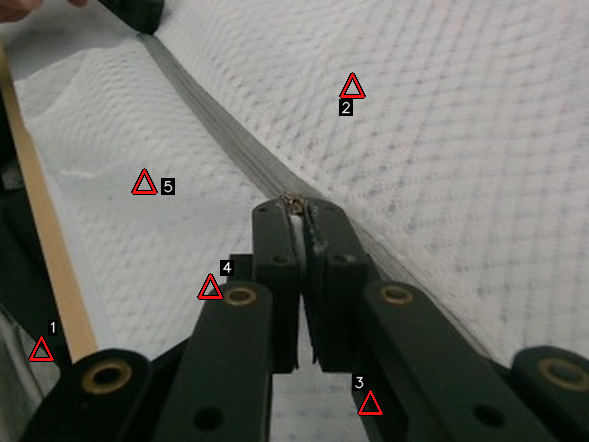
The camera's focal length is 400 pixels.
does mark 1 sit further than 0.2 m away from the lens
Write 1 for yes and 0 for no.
1
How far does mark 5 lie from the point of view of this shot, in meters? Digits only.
0.181
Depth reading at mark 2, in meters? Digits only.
0.154
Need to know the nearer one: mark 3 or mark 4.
mark 3
